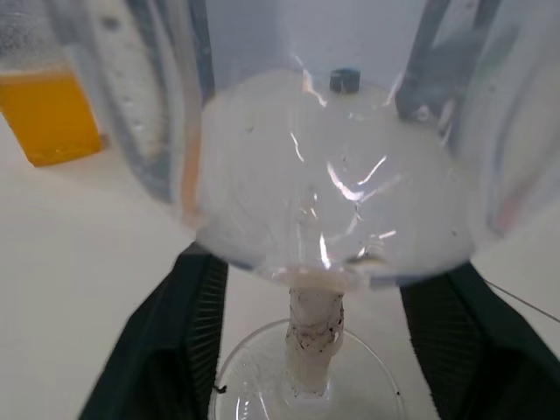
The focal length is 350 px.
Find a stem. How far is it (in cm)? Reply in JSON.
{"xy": [313, 337], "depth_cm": 9.2}
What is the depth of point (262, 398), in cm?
12.1
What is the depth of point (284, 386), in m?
0.125
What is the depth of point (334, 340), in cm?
9.6
